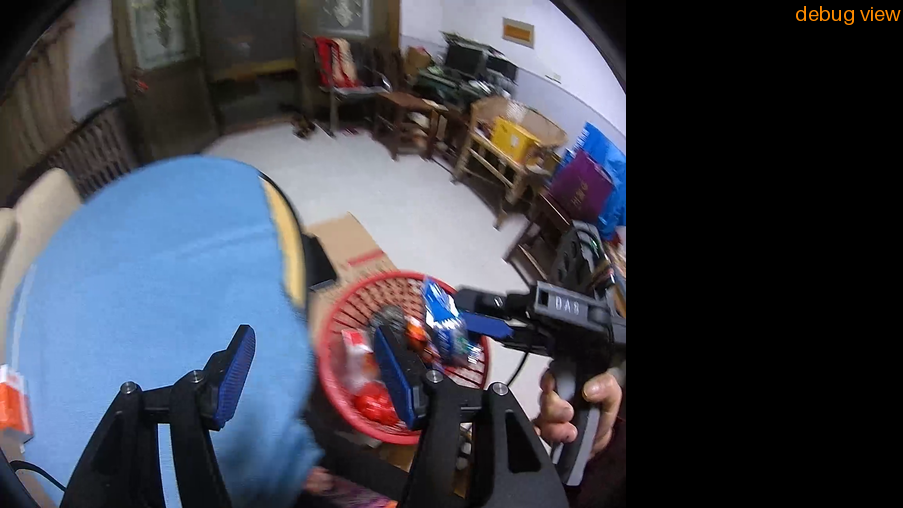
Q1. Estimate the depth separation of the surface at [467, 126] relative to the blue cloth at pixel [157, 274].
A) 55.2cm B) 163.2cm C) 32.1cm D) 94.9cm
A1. D) 94.9cm

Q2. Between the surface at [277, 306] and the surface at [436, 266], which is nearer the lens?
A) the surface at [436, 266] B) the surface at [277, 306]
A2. B) the surface at [277, 306]

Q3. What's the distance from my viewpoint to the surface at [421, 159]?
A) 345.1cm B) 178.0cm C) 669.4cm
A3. B) 178.0cm

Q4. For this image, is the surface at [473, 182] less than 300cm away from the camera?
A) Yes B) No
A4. A) Yes

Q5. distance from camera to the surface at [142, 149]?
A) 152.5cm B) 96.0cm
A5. A) 152.5cm

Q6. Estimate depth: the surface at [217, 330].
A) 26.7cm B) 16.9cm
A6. A) 26.7cm

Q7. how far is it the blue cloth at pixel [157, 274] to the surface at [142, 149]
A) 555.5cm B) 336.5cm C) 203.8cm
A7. C) 203.8cm

